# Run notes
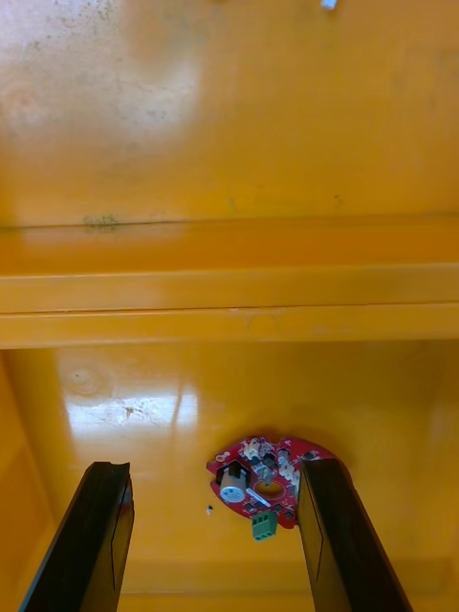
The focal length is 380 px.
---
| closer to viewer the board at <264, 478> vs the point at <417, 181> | point at <417, 181> |
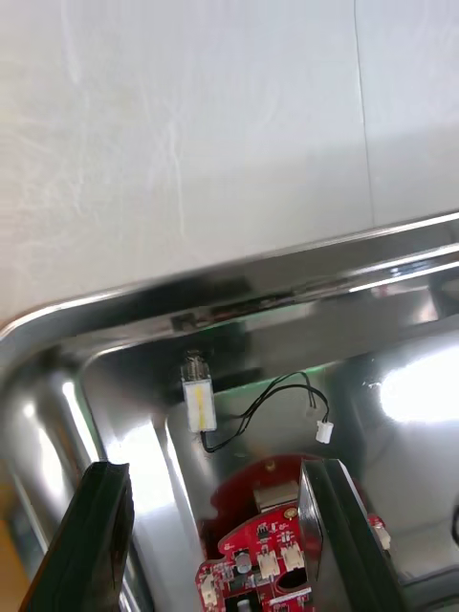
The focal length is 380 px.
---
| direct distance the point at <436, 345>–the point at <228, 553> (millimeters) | 130 |
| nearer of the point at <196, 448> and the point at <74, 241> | point at <74, 241> |
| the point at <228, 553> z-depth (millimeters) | 160 |
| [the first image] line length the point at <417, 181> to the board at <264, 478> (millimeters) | 196 |
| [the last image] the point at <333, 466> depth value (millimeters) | 95 |
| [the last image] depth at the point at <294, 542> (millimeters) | 165 |
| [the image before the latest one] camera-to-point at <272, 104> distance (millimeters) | 170 |
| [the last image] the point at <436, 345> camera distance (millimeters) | 168 |
